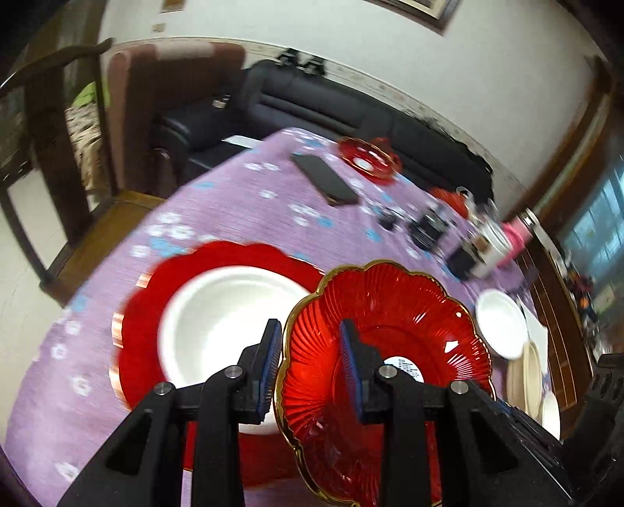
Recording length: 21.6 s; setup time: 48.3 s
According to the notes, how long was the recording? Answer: 21.6 s
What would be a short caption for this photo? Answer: Gripper over red and white dishes
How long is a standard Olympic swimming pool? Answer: A standard Olympic swimming pool is 50 metres long.
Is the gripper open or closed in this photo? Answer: The gripper is open, with a gap between its fingers.
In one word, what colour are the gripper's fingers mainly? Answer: Black
What is the depth value of the white bowl at (218,312)? I need it in cm. No need to be exact. Tell me briefly. Answer: 18 cm from the camera.
